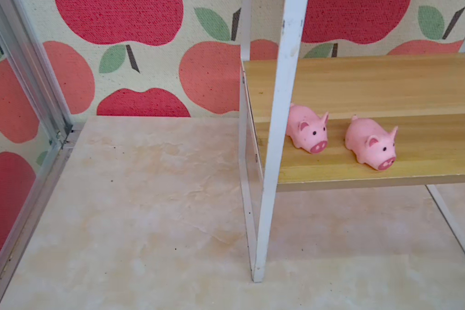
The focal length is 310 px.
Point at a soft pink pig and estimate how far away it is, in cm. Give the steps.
Pixel: (367, 140)
Edge pixels: (365, 163), (377, 124)
Apparent size = √((377 - 365)² + (163 - 124)²) = 41 px
Actual size ≈ 3.4 cm
Depth = focal length · actual size / apparent size = 310 · 3.4 / 41 = 25.7 cm
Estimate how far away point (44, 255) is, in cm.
40.7
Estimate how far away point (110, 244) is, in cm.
41.7
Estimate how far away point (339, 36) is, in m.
0.499
